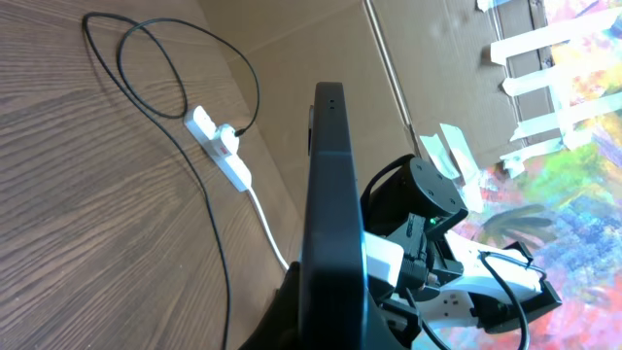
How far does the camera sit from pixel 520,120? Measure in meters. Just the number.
0.914
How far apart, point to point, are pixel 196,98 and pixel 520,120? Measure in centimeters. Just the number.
88.7
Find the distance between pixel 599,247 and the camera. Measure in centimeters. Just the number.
101.8
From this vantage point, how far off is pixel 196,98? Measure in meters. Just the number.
0.666
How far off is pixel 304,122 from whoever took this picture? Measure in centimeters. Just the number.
95.8
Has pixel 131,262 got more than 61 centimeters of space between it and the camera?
No.
